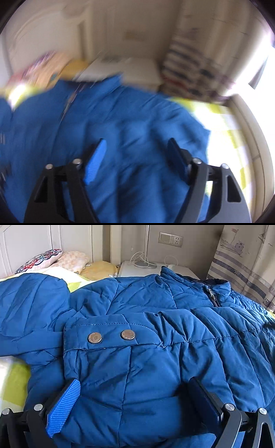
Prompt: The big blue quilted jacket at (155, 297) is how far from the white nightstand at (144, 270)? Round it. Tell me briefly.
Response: About 25 inches apart.

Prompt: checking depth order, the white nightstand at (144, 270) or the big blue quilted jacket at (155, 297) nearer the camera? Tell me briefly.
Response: The big blue quilted jacket is closer to the camera.

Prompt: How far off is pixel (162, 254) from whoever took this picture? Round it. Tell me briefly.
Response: Looks like 33 inches.

